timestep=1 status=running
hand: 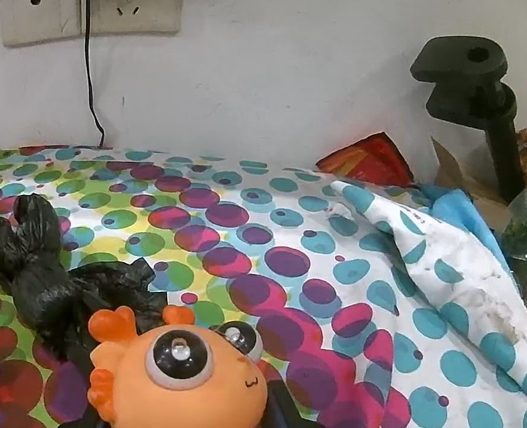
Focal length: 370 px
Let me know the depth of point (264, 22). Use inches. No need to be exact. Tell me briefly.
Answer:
Close to 11 inches.
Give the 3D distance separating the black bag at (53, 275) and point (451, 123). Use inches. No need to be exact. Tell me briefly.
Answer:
Best guess: 14 inches.
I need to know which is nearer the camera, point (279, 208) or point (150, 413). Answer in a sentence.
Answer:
The closer one is point (150, 413).
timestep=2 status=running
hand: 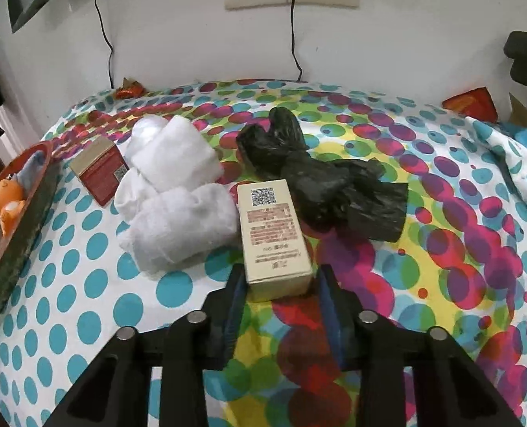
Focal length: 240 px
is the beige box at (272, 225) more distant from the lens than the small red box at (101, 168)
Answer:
No.
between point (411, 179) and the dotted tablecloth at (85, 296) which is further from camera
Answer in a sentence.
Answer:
Point (411, 179) is more distant.
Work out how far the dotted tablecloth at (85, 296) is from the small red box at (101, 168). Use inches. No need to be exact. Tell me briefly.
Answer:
Estimated: 4 inches.
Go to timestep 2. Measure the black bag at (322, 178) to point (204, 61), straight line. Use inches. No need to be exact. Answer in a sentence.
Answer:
I get 12 inches.
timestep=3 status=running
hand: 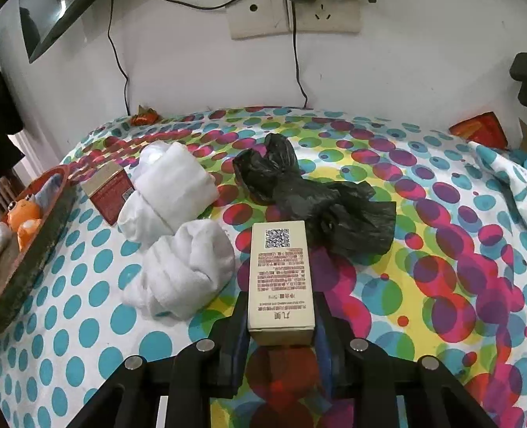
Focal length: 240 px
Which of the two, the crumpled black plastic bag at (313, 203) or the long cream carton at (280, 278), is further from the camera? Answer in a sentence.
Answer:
The crumpled black plastic bag lies farther out.
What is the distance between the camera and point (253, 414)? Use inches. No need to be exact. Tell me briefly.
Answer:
3 inches.
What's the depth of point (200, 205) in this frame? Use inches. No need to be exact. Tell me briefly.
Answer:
About 7 inches from the camera.
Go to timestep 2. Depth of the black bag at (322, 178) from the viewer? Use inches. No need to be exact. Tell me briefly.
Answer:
Maybe 5 inches.
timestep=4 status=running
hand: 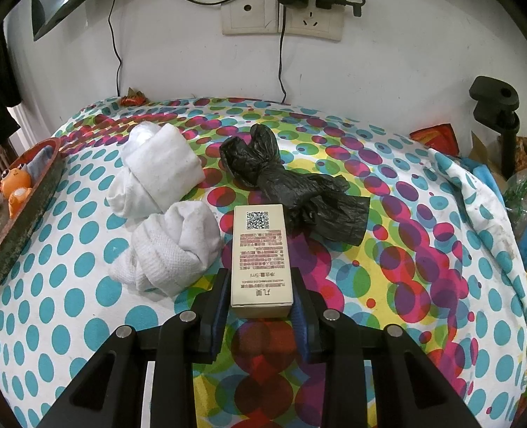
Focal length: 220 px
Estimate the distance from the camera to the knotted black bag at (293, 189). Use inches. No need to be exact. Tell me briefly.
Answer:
Roughly 5 inches.
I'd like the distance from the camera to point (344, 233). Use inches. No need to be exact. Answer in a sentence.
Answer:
It's about 5 inches away.
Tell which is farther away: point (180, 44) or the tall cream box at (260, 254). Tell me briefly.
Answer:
Point (180, 44), by depth.
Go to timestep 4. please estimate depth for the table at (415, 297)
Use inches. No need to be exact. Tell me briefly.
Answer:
Maybe 4 inches.
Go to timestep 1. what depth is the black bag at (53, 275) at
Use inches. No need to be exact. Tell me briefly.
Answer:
5 inches or so.
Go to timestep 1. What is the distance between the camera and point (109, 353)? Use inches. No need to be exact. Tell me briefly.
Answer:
Maybe 3 inches.
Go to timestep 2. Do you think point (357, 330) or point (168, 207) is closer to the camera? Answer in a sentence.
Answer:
Pretty sure it's point (357, 330).
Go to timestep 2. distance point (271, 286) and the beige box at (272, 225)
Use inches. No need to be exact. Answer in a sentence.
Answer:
It comes to 1 inch.
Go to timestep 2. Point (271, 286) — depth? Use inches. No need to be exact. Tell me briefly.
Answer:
4 inches.
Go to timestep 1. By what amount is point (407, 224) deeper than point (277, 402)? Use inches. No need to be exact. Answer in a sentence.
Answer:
Point (407, 224) is farther by 5 inches.
